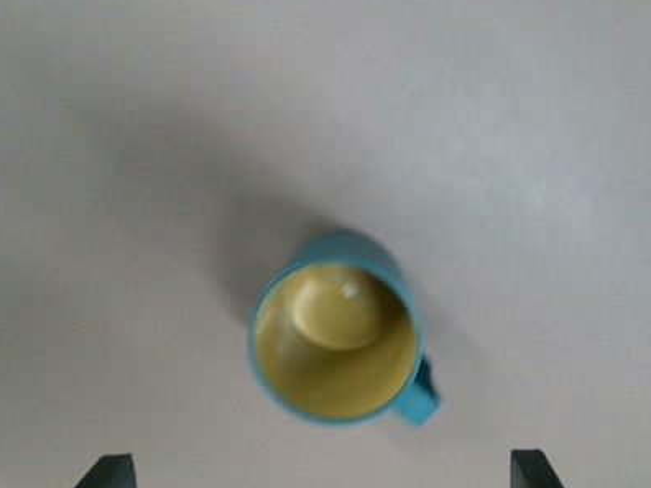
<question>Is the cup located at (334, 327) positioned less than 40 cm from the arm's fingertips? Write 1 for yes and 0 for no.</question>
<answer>1</answer>
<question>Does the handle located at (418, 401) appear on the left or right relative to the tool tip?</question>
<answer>right</answer>
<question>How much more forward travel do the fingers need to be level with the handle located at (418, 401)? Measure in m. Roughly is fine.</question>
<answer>approximately 0.14 m</answer>
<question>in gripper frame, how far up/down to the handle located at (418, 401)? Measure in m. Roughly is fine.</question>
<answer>down: 0.04 m</answer>
